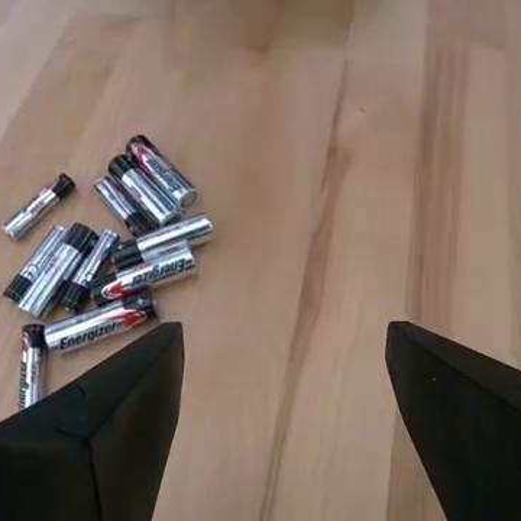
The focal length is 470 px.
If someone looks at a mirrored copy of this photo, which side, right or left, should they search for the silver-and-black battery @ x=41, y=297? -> right
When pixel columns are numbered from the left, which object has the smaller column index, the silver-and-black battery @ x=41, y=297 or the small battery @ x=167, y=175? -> the silver-and-black battery
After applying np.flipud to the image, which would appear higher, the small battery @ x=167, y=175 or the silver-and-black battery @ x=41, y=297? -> the silver-and-black battery
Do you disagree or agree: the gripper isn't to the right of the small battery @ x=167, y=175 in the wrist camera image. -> disagree
